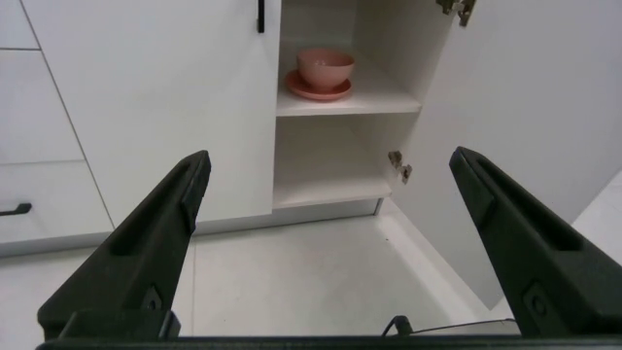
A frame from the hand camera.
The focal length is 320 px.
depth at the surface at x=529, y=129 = 53.4 centimeters.
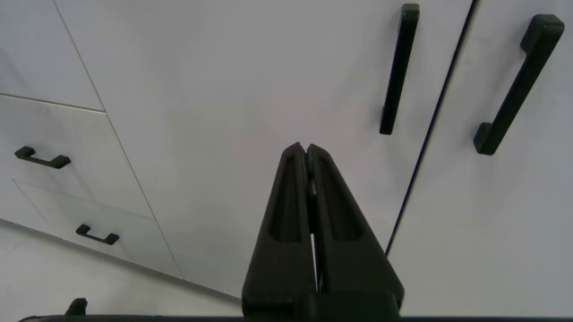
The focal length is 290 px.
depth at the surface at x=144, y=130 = 33.9 centimeters.
